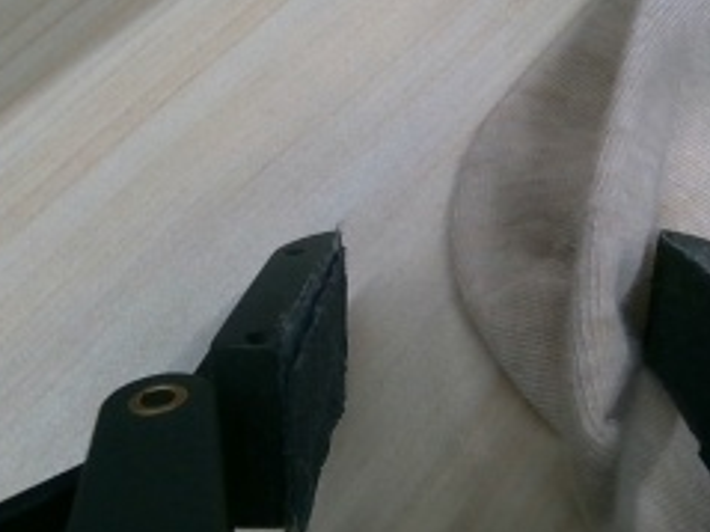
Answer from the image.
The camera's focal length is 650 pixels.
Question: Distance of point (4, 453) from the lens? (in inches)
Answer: Roughly 4.4 inches.

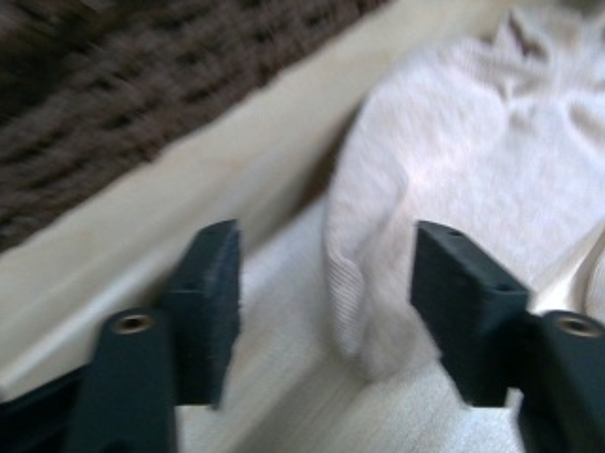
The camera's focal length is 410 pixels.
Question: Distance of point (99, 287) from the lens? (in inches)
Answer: Roughly 4.7 inches.

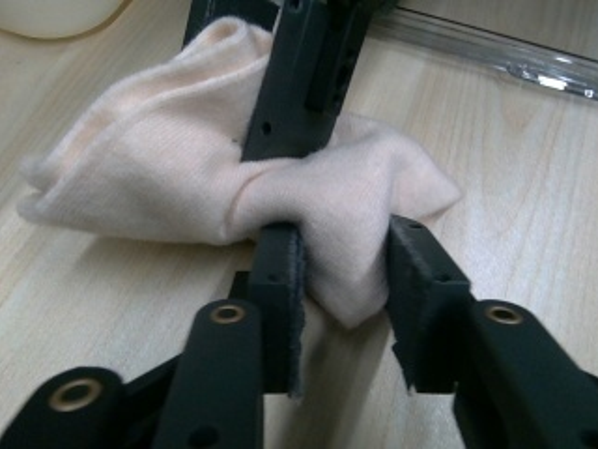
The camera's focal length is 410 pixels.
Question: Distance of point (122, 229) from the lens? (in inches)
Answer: Roughly 3.4 inches.

